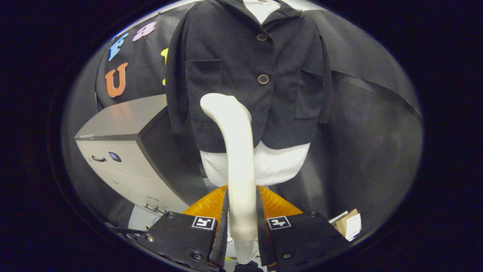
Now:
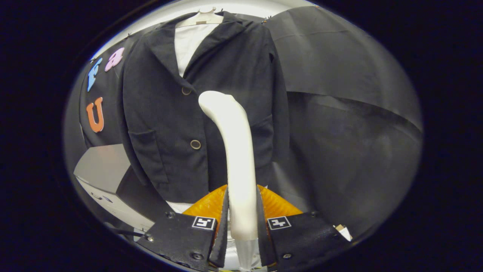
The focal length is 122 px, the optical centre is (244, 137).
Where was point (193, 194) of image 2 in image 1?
hidden
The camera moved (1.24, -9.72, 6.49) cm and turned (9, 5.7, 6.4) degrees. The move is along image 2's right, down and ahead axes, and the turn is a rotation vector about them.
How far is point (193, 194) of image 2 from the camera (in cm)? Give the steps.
Match in image 1: hidden, so can't triangulate
Estimated depth ≈ 24.4 cm
